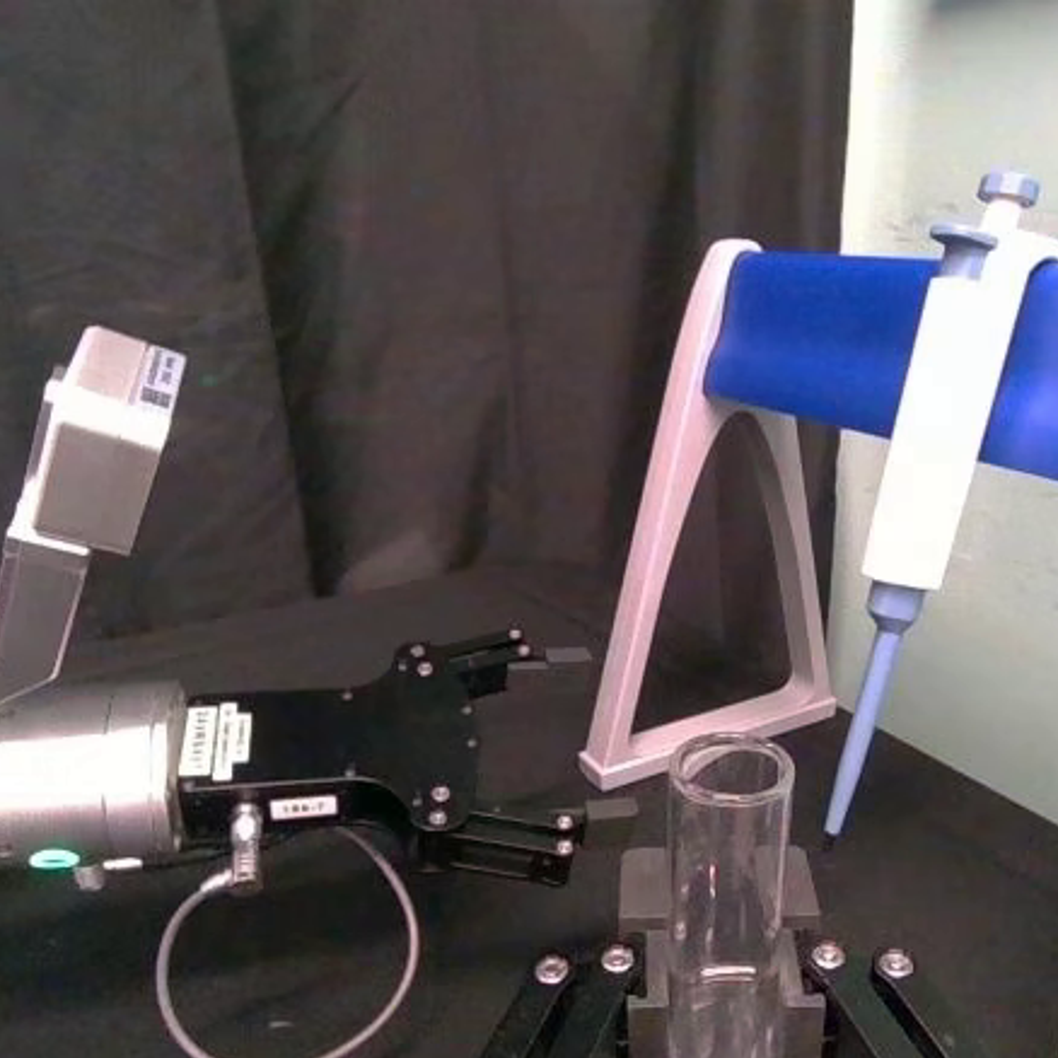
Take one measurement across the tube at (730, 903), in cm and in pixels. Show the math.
Actual span ≈ 1.6 cm
Opposite edges: (673, 901), (782, 906)
Span in pixels = √((782 - 673)² + (906 - 901)²) = 109 px
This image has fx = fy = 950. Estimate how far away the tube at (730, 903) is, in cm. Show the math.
Depth = focal length × actual span / span in pixels = 950 × 1.6 / 109 = 13.9 cm
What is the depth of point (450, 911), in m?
0.42
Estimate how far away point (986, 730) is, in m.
0.89
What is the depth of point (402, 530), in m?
0.79
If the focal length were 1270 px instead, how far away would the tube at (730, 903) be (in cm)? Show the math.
Depth = focal length × actual span / span in pixels = 1270 × 1.6 / 109 = 18.6 cm
